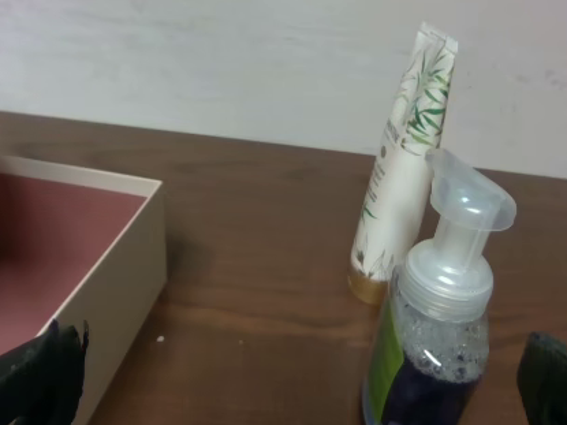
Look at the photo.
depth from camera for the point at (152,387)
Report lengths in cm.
The camera is 27.9 cm from the point at (152,387).
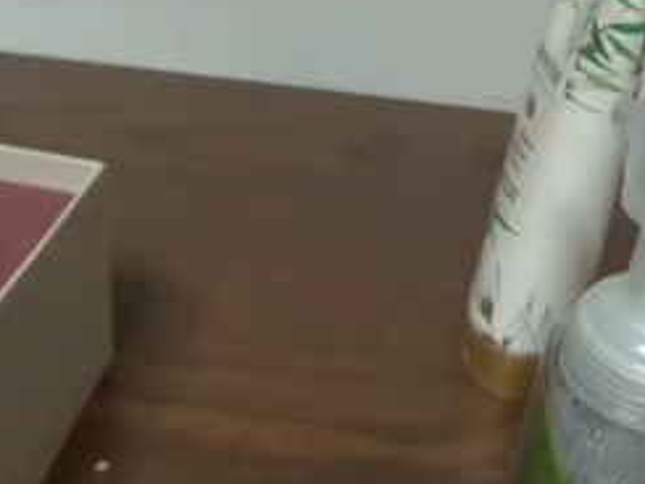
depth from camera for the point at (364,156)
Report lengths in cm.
The camera is 53.0 cm from the point at (364,156).
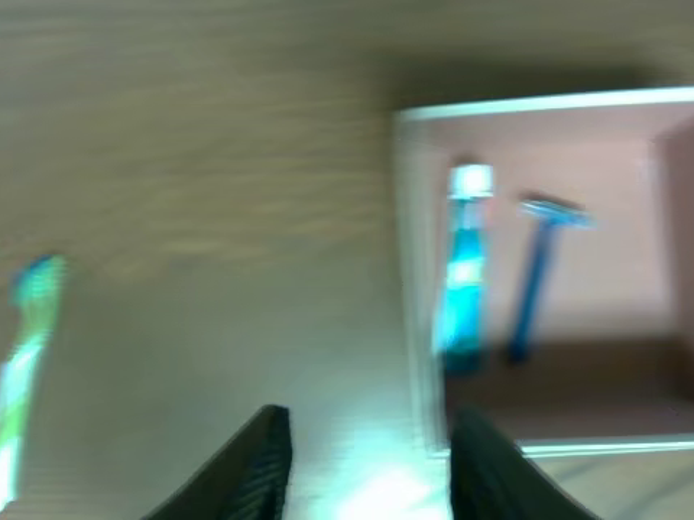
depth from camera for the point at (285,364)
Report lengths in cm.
The camera is 34.4 cm from the point at (285,364).
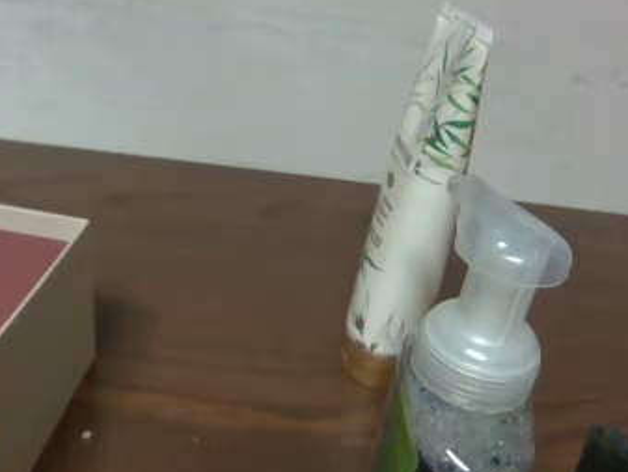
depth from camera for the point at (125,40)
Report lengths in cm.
The camera is 54.2 cm from the point at (125,40).
